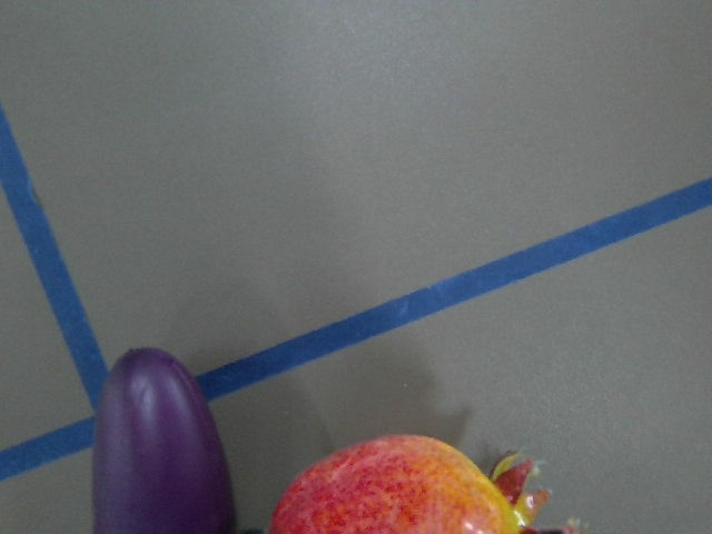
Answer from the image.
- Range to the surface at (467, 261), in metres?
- Roughly 0.19 metres from the viewpoint.
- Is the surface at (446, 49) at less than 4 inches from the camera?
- Nope.
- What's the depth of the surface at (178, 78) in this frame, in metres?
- Maybe 0.19 metres.
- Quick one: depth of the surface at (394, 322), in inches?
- 7 inches, roughly.
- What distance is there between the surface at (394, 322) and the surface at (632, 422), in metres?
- Just about 0.10 metres.
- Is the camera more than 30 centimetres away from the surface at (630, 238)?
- Nope.
